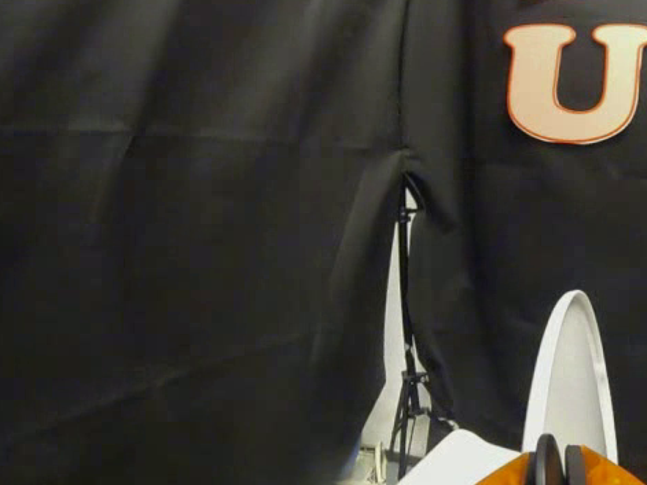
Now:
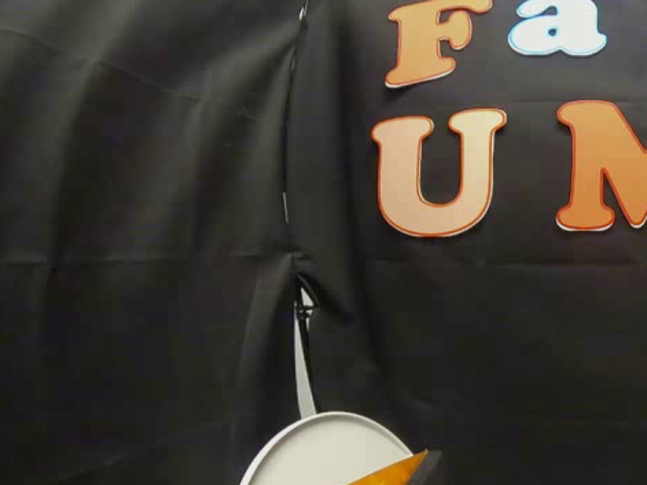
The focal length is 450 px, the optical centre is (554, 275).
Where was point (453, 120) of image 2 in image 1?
[598, 31]
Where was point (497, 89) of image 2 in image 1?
[643, 10]
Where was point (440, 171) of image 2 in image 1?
[580, 79]
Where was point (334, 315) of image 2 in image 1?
[437, 222]
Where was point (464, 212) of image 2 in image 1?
[606, 120]
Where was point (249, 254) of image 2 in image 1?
[357, 149]
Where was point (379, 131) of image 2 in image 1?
[514, 35]
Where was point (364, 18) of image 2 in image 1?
out of view
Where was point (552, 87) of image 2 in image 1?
out of view
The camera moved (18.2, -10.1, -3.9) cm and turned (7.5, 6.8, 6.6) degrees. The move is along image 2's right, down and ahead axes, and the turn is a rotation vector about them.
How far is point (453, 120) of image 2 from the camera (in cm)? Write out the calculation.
Same point in image 1: (598, 31)
Lens distortion: too large to triangulate
Estimated depth ~ 114.0 cm
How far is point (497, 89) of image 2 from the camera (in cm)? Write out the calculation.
Same point in image 1: (643, 10)
Lens distortion: too large to triangulate
Estimated depth ~ 113.2 cm
